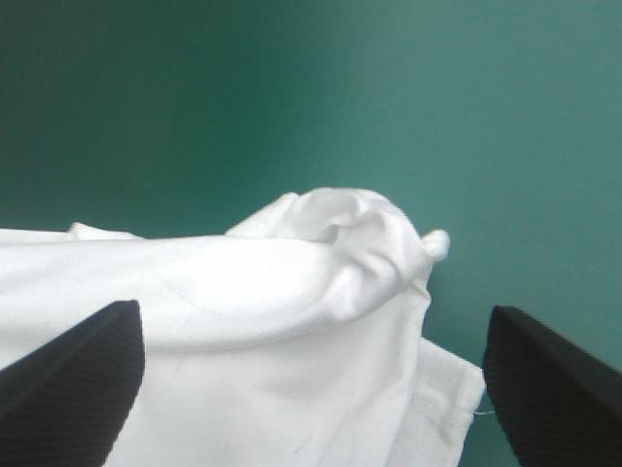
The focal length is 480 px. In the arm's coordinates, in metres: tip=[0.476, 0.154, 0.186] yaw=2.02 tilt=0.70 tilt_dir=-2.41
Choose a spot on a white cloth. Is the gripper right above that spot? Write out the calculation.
White cloth: at (314, 367)
Going straight down, the gripper lands at: (360, 347)
Offset right in the picture ≈ -0.020 m
Offset up in the picture ≈ -0.008 m
Picture right, in the arm's axes = (cos(yaw), sin(yaw)) = (cos(2.02), sin(2.02)) = (-0.434, 0.901)
Picture up, in the arm's axes = (-sin(yaw), cos(yaw)) = (-0.901, -0.434)
Move = offset right × picture right + offset up × picture up = -0.020 × (-0.434, 0.901) + (-0.008) × (-0.901, -0.434) = (0.016, -0.015) m
Goal = tip + move = (0.476, 0.154) + (0.016, -0.015) = (0.492, 0.139) m
Distance to move = √(0.016² + (-0.015)²) = 0.022 m
Lined up (within 0.02 m)? 0.022 ≥ 0.02, so no
